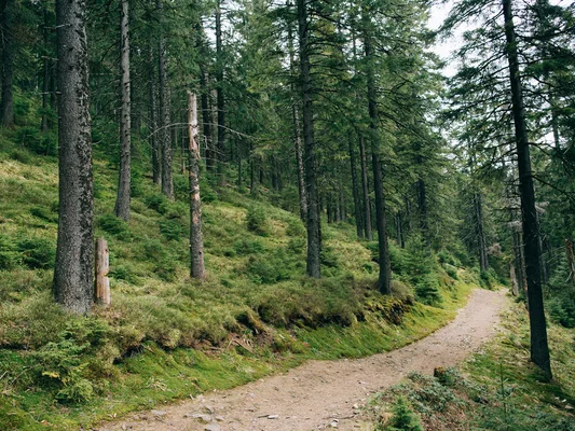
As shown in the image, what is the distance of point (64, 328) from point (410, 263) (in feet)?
66.0

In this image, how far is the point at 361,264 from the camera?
785 inches

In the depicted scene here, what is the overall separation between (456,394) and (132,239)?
34.0 ft

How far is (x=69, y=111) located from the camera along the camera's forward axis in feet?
21.5

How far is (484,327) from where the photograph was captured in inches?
708

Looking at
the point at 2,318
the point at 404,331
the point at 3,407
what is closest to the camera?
the point at 3,407

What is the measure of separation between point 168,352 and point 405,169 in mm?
14379

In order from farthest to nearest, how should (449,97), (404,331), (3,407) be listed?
(404,331), (449,97), (3,407)

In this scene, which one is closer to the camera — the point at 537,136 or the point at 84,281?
the point at 84,281

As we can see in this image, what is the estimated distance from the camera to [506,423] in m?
6.46

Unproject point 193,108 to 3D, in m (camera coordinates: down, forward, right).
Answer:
(-3.29, 10.74, -2.89)

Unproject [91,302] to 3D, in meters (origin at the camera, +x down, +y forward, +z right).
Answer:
(1.63, 6.50, -3.70)

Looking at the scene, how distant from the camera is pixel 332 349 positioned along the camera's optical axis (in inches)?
417

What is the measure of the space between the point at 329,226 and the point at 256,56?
17573 mm

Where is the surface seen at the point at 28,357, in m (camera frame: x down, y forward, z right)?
(2.07, 5.00, -3.78)

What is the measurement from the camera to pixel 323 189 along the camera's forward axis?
1158 inches

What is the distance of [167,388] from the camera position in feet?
20.0

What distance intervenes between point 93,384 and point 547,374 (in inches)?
494

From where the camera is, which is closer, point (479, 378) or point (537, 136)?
point (479, 378)

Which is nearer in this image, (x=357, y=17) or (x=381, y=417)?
(x=381, y=417)

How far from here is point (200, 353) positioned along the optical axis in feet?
24.3

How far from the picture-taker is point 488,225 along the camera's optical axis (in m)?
49.6

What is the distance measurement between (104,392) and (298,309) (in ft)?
21.0
